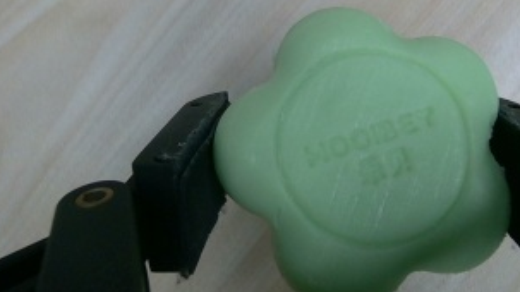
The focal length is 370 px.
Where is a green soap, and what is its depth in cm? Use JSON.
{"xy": [354, 157], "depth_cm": 7.0}
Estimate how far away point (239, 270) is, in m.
0.13
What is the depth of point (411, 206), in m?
0.07
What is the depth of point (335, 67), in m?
0.07
